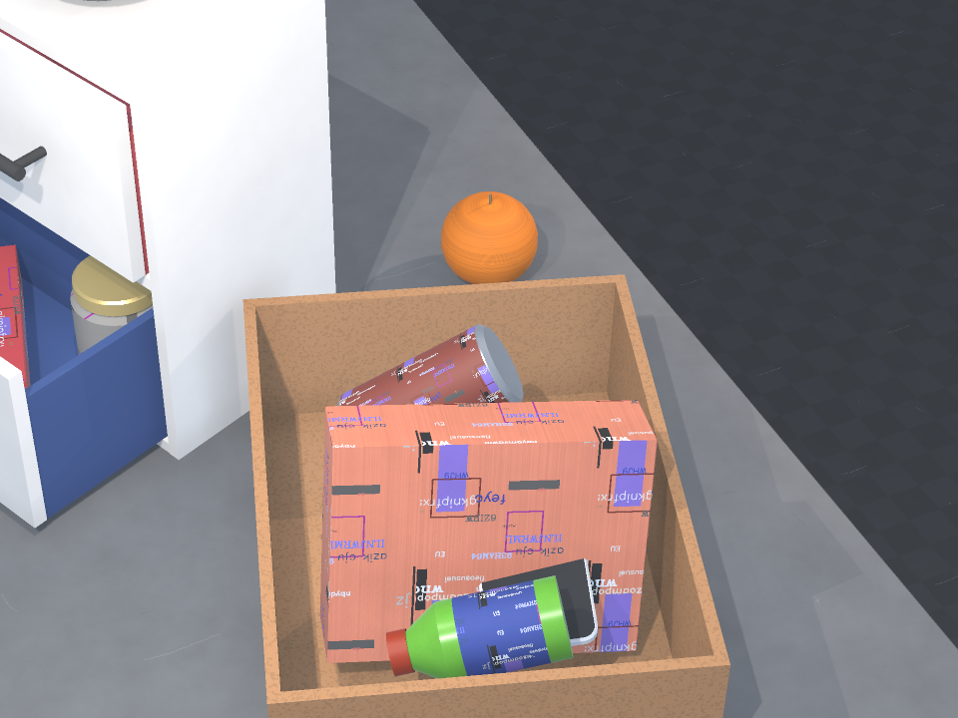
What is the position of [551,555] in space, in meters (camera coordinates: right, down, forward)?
(0.050, 0.137, 1.465)

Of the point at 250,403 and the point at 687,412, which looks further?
the point at 687,412

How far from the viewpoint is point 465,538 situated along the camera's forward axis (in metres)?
1.448

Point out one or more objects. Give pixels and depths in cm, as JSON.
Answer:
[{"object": "bottle", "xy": [485, 633], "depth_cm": 138.6}]

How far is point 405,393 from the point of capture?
4.918 ft

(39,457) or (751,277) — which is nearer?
(39,457)

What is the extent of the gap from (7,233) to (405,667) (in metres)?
0.611

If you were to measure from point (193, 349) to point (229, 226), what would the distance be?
0.104m

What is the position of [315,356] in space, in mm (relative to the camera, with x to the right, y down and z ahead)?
(-129, -2, 1674)

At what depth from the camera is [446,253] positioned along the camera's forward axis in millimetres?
1814

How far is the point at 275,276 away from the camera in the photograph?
1.662m

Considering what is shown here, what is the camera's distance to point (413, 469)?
141.9cm

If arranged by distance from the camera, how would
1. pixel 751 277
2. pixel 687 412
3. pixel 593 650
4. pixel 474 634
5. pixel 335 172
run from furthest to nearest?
pixel 751 277 → pixel 335 172 → pixel 687 412 → pixel 593 650 → pixel 474 634

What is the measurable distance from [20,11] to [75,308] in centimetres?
23.3

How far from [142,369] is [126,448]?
71 mm

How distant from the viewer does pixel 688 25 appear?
10.794 ft

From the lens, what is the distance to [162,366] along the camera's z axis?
1615mm

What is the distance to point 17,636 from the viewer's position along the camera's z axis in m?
1.537
